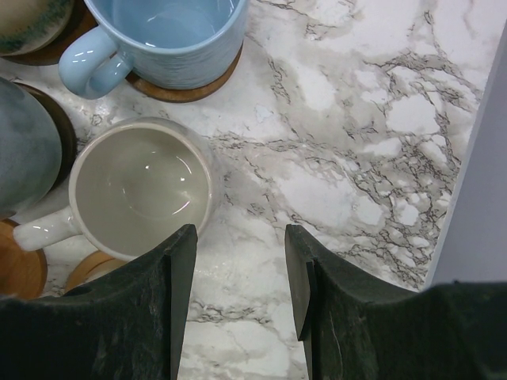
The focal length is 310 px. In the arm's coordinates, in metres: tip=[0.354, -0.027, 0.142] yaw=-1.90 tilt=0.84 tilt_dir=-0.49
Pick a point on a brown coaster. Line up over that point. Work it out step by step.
Brown coaster: pixel (154, 91)
Going straight down, the gripper lands at: (219, 204)
Offset right in the picture ~ -0.052 m
Offset up in the picture ~ 0.093 m
Picture right, in the arm's axes = (cos(yaw), sin(yaw)) = (cos(-1.90), sin(-1.90)) = (-0.323, -0.946)
Picture up, in the arm's axes = (-sin(yaw), cos(yaw)) = (0.946, -0.323)
Move = offset right * picture right + offset up * picture up = -0.052 * (-0.323, -0.946) + 0.093 * (0.946, -0.323) = (0.105, 0.019) m
New position = tip + move = (0.354, -0.027) + (0.105, 0.019) = (0.459, -0.008) m
Distance to move = sqrt(0.105**2 + 0.019**2) = 0.107 m
Lined up before the move (within 0.02 m)? 0.107 >= 0.02, so no
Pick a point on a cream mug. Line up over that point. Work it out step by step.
Cream mug: pixel (146, 178)
Going straight down, the gripper lands at: (219, 204)
Offset right in the picture ~ -0.060 m
Offset up in the picture ~ 0.024 m
Picture right, in the arm's axes = (cos(yaw), sin(yaw)) = (cos(-1.90), sin(-1.90)) = (-0.323, -0.946)
Picture up, in the arm's axes = (-sin(yaw), cos(yaw)) = (0.946, -0.323)
Move = offset right * picture right + offset up * picture up = -0.060 * (-0.323, -0.946) + 0.024 * (0.946, -0.323) = (0.042, 0.049) m
New position = tip + move = (0.354, -0.027) + (0.042, 0.049) = (0.396, 0.022) m
Distance to move = sqrt(0.042**2 + 0.049**2) = 0.065 m
Lined up before the move (within 0.02 m)? 0.065 >= 0.02, so no
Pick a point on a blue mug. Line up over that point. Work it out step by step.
Blue mug: pixel (187, 55)
Going straight down, the gripper lands at: (219, 204)
Offset right in the picture ~ -0.024 m
Offset up in the picture ~ 0.093 m
Picture right, in the arm's axes = (cos(yaw), sin(yaw)) = (cos(-1.90), sin(-1.90)) = (-0.323, -0.946)
Picture up, in the arm's axes = (-sin(yaw), cos(yaw)) = (0.946, -0.323)
Move = offset right * picture right + offset up * picture up = -0.024 * (-0.323, -0.946) + 0.093 * (0.946, -0.323) = (0.096, -0.007) m
New position = tip + move = (0.354, -0.027) + (0.096, -0.007) = (0.450, -0.034) m
Distance to move = sqrt(0.096**2 + (-0.007)**2) = 0.096 m
Lined up before the move (within 0.02 m)? 0.096 >= 0.02, so no
